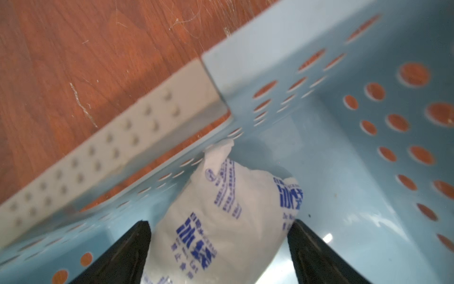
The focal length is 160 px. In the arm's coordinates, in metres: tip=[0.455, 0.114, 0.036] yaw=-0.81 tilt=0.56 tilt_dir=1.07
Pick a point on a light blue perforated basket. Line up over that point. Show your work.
Light blue perforated basket: pixel (342, 158)
Where the gripper would land: (220, 230)
Offset right in the picture ≈ 0.078 m
Offset up in the picture ≈ 0.041 m
Picture right, in the arm's axes = (cos(yaw), sin(yaw)) = (cos(-0.81), sin(-0.81)) = (0.689, -0.724)
Picture up, in the arm's axes = (-sin(yaw), cos(yaw)) = (0.724, 0.689)
Move = offset right × picture right + offset up × picture up = 0.078 × (0.689, -0.724) + 0.041 × (0.724, 0.689) = (0.083, -0.028) m
New position = tip + move = (0.455, 0.114) + (0.083, -0.028) = (0.538, 0.086) m
Distance to move = √(0.083² + (-0.028)²) = 0.088 m
Lined up already (within 0.02 m)? 0.088 ≥ 0.02, so no
